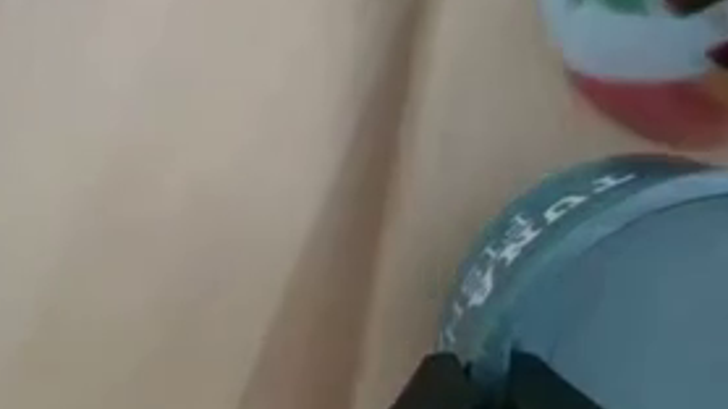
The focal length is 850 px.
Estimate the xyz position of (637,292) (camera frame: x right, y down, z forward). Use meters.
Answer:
(0.038, 0.012, 0.116)

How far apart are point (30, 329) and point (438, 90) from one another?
0.097m

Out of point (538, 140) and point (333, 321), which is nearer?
point (538, 140)

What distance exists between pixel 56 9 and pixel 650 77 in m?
0.121

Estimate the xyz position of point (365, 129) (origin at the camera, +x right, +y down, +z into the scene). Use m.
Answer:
(0.000, -0.016, 0.192)

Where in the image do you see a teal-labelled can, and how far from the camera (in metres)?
[710, 360], 0.118 metres

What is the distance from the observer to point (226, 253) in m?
0.184

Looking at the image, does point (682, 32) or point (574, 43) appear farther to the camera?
point (574, 43)

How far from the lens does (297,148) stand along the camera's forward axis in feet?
0.620

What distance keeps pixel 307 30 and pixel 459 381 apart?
4.54 inches

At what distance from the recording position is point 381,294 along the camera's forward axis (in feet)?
0.478

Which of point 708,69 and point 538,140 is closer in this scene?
point 708,69

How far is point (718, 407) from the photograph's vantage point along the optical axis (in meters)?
0.118

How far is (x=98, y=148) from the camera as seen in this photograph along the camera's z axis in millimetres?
181

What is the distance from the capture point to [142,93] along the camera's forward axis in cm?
18.4

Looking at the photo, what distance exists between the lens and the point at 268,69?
0.189m

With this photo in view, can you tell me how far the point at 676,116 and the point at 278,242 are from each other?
0.088m

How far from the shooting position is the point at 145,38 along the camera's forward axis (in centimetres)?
18.5
